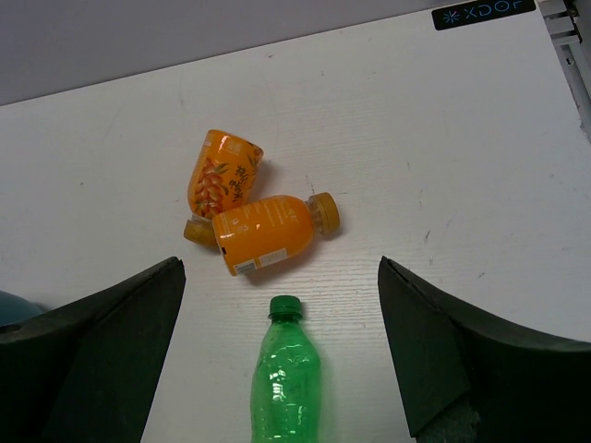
Of the green bottle at column 285, row 383 and the spot at pixel column 26, row 361, nearest the camera position is the spot at pixel column 26, row 361.
Of the spot at pixel column 140, row 119 and the spot at pixel column 551, row 19, the camera is farther from the spot at pixel column 140, row 119.
Of the spot at pixel column 157, row 89 and the spot at pixel column 450, row 332, the one sitting further away is the spot at pixel column 157, row 89.
The camera is separated from the spot at pixel column 562, row 326 by 30.6 centimeters.
The range from the camera to the spot at pixel column 204, row 241 is 38.0 centimeters.
